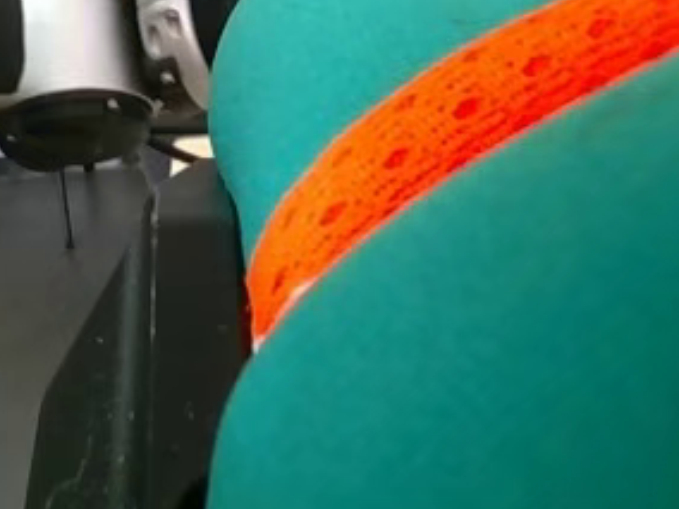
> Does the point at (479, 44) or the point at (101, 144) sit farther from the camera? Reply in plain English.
Of the point at (479, 44) and the point at (101, 144), the more remote from the camera is the point at (101, 144).
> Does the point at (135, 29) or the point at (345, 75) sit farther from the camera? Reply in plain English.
Of the point at (135, 29) and the point at (345, 75), the more remote from the camera is the point at (135, 29).
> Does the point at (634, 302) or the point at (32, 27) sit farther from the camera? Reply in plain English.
Of the point at (634, 302) and the point at (32, 27), the more remote from the camera is the point at (32, 27).
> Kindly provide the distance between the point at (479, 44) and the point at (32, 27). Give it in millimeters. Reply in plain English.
The straight-line distance between the point at (479, 44) and the point at (32, 27) is 305 millimetres.
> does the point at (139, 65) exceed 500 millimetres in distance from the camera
no
